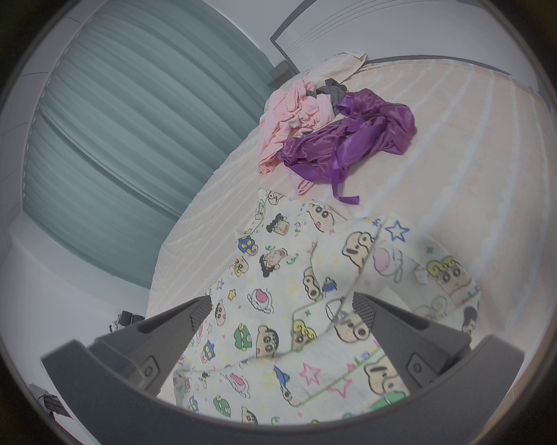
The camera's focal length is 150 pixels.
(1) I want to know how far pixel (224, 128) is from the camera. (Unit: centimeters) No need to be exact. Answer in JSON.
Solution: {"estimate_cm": 115}
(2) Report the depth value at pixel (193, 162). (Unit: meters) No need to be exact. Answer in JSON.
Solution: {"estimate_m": 1.21}
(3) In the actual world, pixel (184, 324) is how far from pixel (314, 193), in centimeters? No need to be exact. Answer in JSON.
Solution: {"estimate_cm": 27}
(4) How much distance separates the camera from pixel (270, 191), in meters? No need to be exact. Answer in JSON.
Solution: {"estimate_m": 0.33}
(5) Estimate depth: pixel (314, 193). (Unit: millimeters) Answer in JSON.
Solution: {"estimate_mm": 275}
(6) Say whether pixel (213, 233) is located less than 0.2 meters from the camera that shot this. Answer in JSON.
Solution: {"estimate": false}
